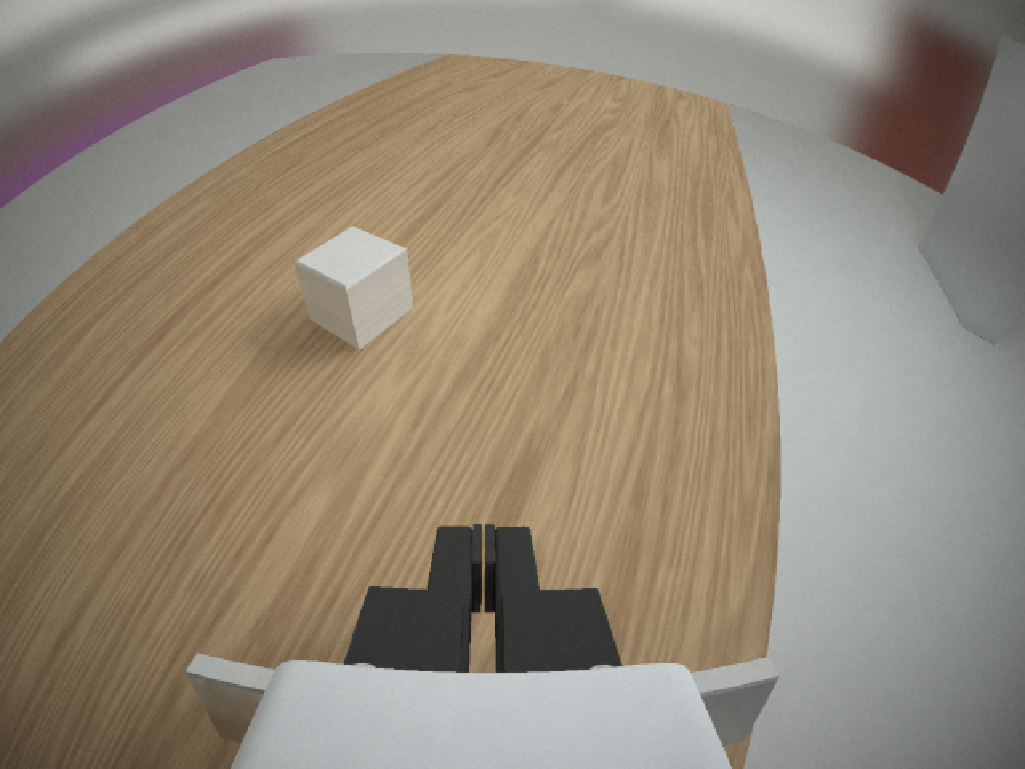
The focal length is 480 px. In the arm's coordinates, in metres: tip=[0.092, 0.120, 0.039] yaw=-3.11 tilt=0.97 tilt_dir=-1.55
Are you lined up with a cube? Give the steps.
Cube: pixel (356, 285)
Spot straight below the gripper: (481, 595)
Error right in the image ≈ -0.057 m
Error up in the image ≈ 0.123 m
Image right, in the arm's axes = (cos(yaw), sin(yaw)) = (cos(-3.11), sin(-3.11)) = (-1.000, -0.032)
Image up, in the arm's axes = (-sin(yaw), cos(yaw)) = (0.032, -1.000)
Move = error right × image right + error up × image up = -0.057 × (-1.000, -0.032) + 0.123 × (0.032, -1.000) = (0.061, -0.121) m
New position = tip + move = (0.092, 0.120) + (0.061, -0.121) = (0.153, -0.001) m
Length of the move = √(0.061² + (-0.121)²) = 0.136 m
Lined up (within 0.02 m)? 0.136 ≥ 0.02, so no
